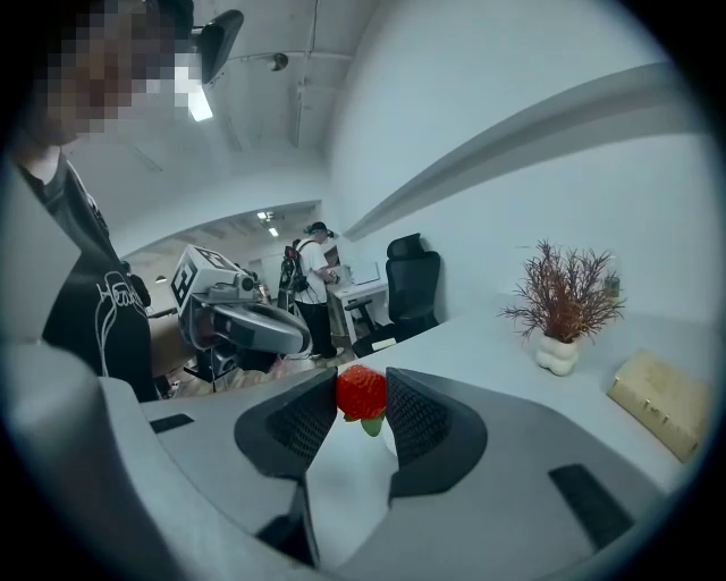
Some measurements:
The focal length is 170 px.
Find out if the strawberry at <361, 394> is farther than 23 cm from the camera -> no
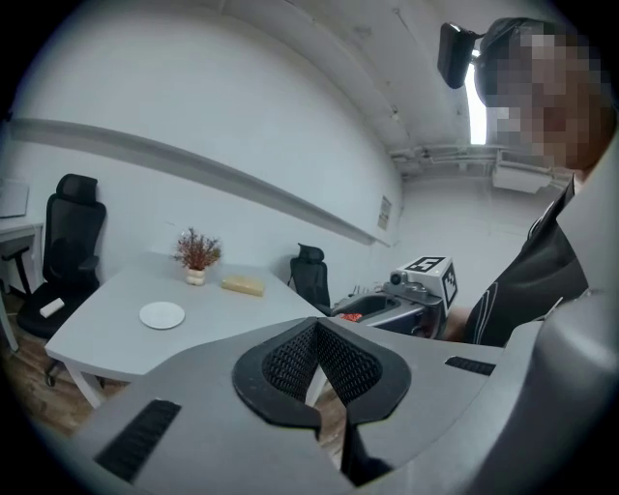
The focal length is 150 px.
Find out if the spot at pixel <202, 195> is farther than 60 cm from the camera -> yes
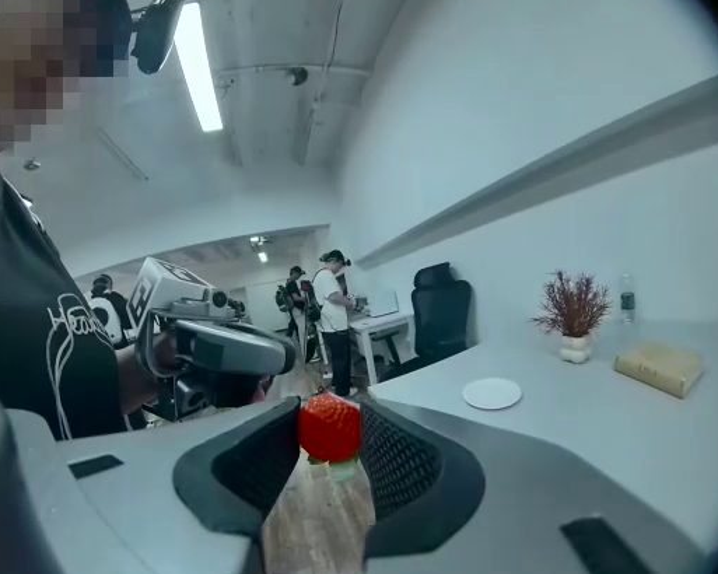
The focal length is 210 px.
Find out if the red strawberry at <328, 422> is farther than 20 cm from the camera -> no
